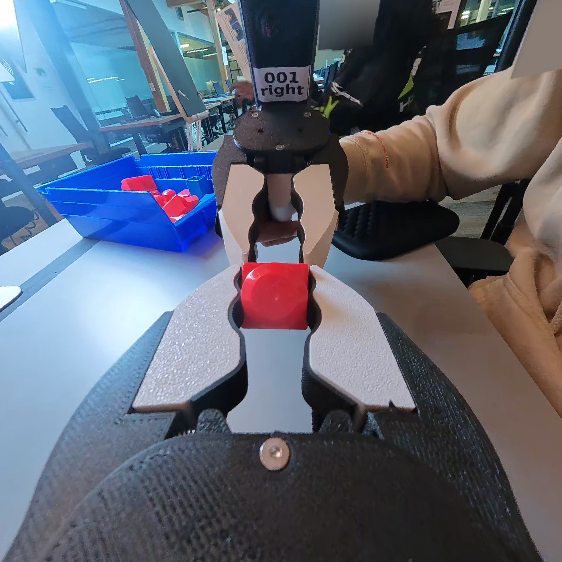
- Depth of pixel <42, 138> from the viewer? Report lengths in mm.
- ~4201 millimeters
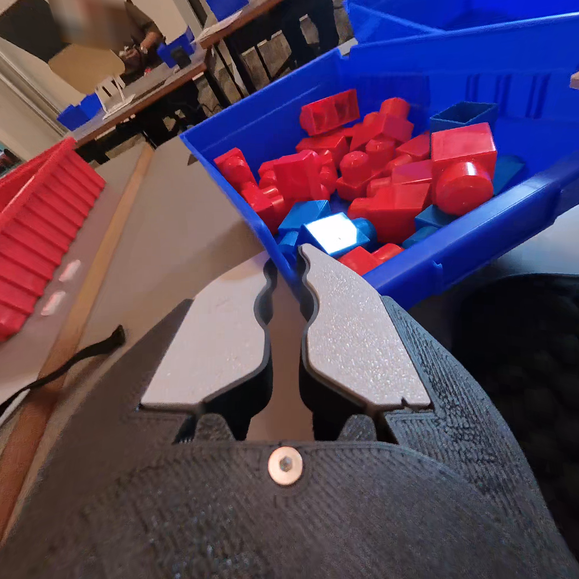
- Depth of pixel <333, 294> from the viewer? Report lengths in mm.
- ~98 millimeters
